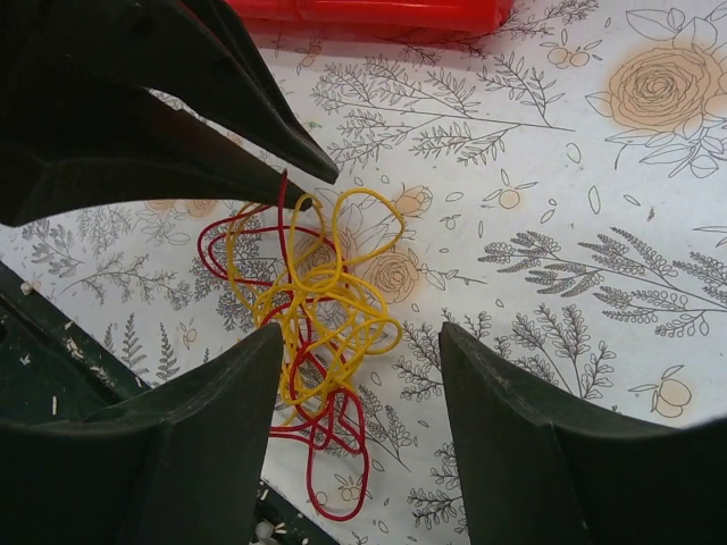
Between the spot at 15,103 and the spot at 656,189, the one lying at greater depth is the spot at 656,189.
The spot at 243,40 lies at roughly 6.6 inches from the camera.
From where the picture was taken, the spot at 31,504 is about 1.7 inches away.
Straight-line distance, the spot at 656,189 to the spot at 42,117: 8.2 inches.
